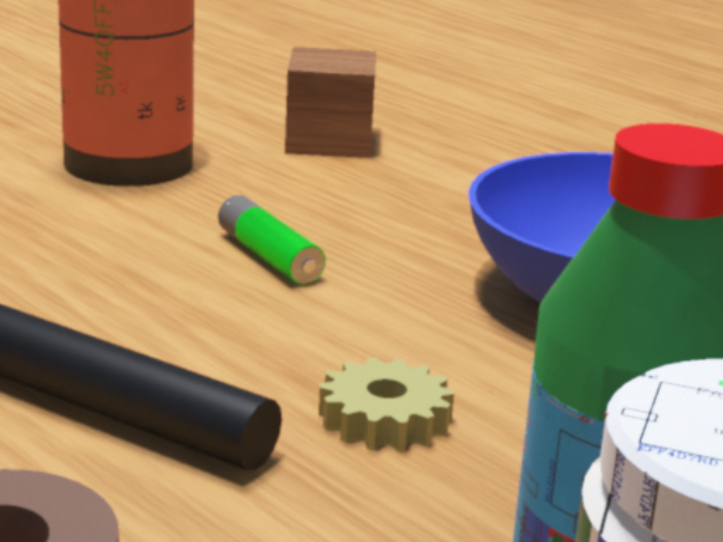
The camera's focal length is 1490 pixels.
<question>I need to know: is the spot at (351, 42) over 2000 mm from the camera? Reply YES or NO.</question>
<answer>NO</answer>
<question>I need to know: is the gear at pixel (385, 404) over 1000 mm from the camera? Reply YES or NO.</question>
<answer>NO</answer>
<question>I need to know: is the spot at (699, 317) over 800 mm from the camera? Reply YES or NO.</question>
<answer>NO</answer>
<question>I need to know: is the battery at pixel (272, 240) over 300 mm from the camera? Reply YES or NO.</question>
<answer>YES</answer>
